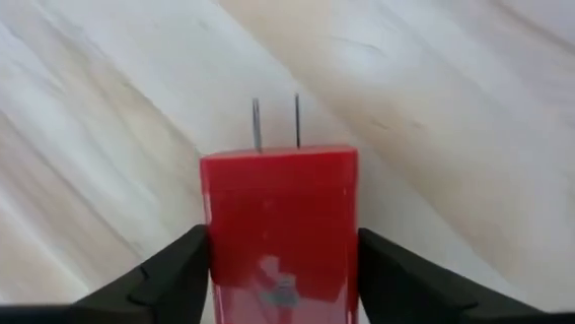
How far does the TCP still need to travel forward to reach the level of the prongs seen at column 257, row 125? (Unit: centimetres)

2.2 centimetres

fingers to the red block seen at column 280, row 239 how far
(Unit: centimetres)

1.6 centimetres

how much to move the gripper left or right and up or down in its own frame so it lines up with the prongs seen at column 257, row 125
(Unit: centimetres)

left 0.8 centimetres; up 3.4 centimetres

